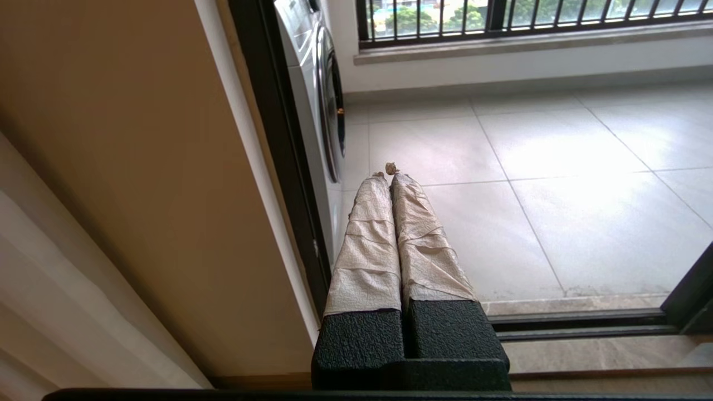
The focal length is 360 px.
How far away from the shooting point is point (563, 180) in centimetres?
157.9

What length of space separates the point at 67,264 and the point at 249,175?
0.953 ft

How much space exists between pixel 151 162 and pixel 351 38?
1.78 metres

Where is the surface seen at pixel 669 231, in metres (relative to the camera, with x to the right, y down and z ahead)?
(1.160, 0.084, 1.313)

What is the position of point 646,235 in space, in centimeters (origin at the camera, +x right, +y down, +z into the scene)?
(107.3, 9.9, 131.1)

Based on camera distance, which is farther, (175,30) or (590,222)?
(590,222)

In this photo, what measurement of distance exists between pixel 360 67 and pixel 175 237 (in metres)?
1.78

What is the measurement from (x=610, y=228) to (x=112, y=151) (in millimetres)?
1571

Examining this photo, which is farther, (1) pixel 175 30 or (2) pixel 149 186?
(2) pixel 149 186

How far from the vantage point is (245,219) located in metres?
0.58

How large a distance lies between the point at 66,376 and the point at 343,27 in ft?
6.36

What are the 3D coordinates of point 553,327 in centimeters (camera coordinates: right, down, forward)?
(58.5, 35.4, 105.8)

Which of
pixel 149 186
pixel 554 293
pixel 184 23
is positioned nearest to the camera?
pixel 184 23

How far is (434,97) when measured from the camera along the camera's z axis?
87.11 inches

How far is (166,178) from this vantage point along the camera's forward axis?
1.719 ft

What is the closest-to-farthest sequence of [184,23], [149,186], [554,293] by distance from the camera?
[184,23] < [149,186] < [554,293]

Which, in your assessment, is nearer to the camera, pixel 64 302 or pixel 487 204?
pixel 64 302

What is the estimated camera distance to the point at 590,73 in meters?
2.16

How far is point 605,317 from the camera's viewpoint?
1.06m

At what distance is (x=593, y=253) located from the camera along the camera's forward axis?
4.185 feet

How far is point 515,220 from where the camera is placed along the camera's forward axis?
142.0 cm

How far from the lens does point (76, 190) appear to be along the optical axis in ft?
1.78

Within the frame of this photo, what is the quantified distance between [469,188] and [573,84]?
126.3 cm
